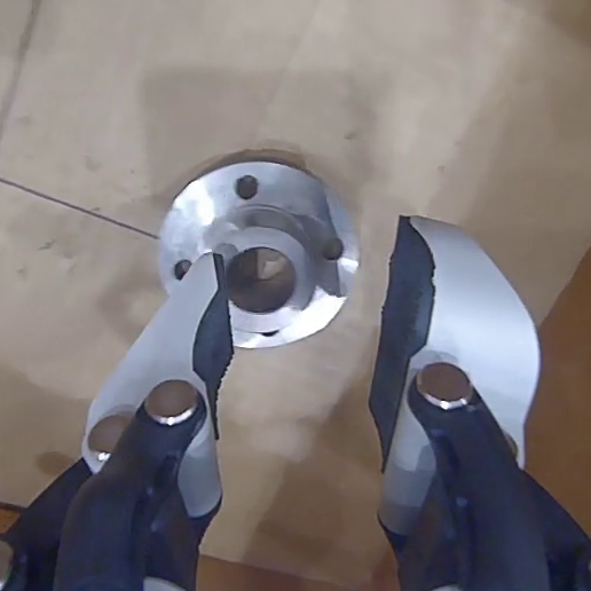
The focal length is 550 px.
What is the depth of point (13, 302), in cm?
15.8
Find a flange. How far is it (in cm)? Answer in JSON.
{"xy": [282, 231], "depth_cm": 15.1}
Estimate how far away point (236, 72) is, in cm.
14.2
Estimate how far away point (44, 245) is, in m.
0.153
